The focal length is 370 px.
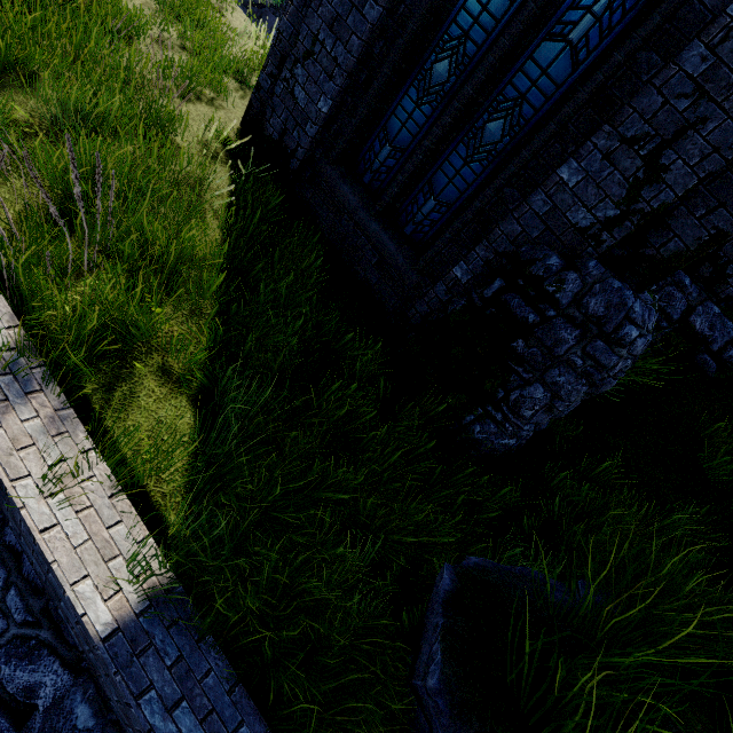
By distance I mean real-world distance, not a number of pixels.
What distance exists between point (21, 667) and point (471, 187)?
6.16 metres

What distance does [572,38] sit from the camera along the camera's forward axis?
12.1ft

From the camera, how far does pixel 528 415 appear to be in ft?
14.5

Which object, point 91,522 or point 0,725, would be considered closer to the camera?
point 91,522

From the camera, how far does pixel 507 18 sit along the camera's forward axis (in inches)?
154

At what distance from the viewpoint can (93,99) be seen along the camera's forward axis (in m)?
4.28

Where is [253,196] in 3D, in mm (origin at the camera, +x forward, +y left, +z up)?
(5082, 1564, 2358)

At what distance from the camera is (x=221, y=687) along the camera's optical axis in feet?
7.75

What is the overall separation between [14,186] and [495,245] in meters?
4.81

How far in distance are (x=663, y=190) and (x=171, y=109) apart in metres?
5.93

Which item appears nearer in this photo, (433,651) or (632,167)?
(433,651)

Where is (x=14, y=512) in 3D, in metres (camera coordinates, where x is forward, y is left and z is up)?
(2.43, 2.33, -0.97)

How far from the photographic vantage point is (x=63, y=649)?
2.74m

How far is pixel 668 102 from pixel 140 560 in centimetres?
552

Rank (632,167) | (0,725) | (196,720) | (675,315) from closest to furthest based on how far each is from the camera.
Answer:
(196,720), (0,725), (632,167), (675,315)

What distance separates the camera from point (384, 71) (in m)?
4.57

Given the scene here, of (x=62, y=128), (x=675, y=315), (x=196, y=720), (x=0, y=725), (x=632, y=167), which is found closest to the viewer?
(x=196, y=720)

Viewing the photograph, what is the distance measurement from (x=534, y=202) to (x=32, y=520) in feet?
16.7

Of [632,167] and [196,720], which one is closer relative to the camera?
[196,720]

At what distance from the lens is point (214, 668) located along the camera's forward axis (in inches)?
94.2

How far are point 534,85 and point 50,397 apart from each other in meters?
5.41

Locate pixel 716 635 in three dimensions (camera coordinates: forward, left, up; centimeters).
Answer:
(331, -316, -242)

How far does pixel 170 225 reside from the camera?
3.86m
